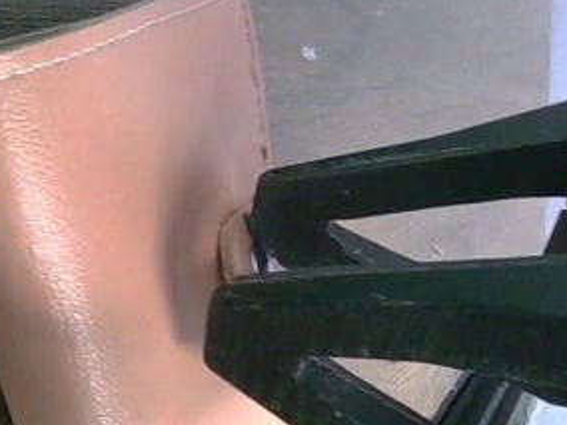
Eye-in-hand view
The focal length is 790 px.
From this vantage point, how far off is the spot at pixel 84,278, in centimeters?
Approximately 10.7cm.
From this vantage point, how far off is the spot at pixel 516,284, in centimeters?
Approximately 9.8cm.
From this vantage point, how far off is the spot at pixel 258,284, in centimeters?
Approximately 11.2cm.
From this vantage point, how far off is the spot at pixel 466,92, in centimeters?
Approximately 38.3cm.
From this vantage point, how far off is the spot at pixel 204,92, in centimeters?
Approximately 13.4cm.
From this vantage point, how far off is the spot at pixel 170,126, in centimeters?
Approximately 12.4cm.
